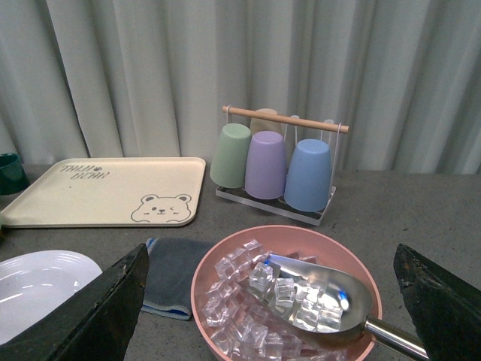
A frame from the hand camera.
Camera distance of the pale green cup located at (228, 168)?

That's 56.2 cm.

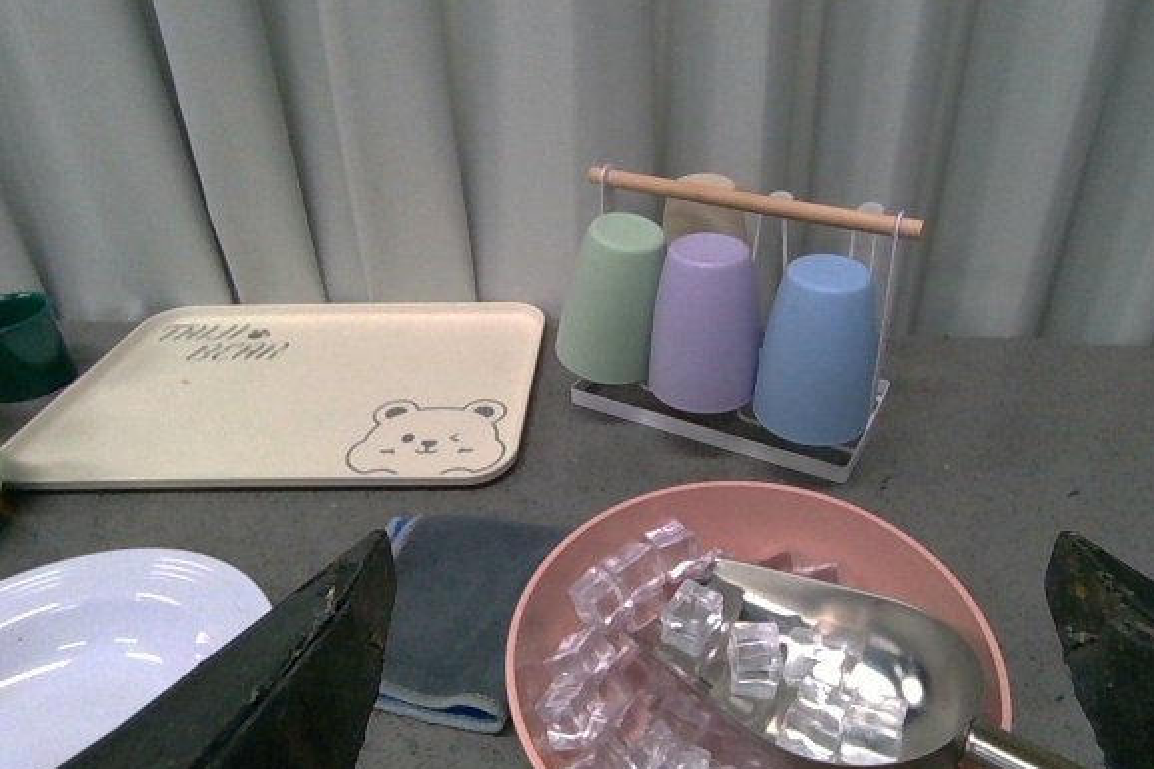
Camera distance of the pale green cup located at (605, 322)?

That's 56.0 cm.

